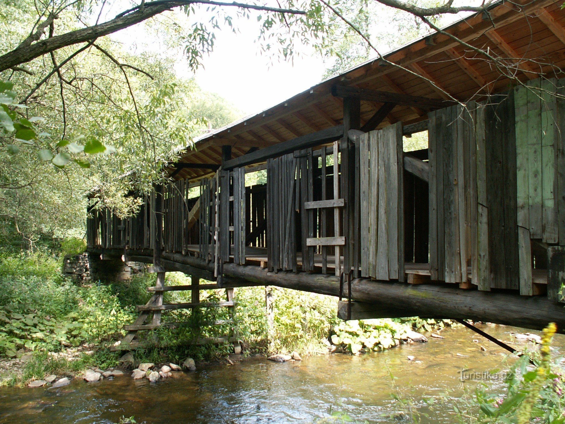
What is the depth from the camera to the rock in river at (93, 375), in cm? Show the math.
Opposite edges: (83, 378), (100, 378)
Physical size parallel to the image plane: about 32.6 cm
Size in the image = 100 - 83 = 17 px
Focal length: about 460 px
Depth = focal length * physical size / size in the image = 460 * 32.6 / 17 = 882.1 cm
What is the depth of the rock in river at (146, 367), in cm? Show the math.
Opposite edges: (138, 366), (154, 366)
Physical size parallel to the image plane: about 31.2 cm
Size in the image = 154 - 138 = 16 px
Depth = focal length * physical size / size in the image = 460 * 31.2 / 16 = 897.0 cm
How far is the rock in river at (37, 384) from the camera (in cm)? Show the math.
Opposite edges: (27, 385), (46, 381)
Physical size parallel to the image plane: about 34.6 cm
Size in the image = sqrt((46 - 27)^2 + (385 - 381)^2) = 19 px
Depth = focal length * physical size / size in the image = 460 * 34.6 / 19 = 837.7 cm
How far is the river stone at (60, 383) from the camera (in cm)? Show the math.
Opposite edges: (51, 386), (70, 381)
Physical size parallel to the image plane: about 35.4 cm
Size in the image = sqrt((70 - 51)^2 + (386 - 381)^2) = 20 px
Depth = focal length * physical size / size in the image = 460 * 35.4 / 20 = 814.2 cm
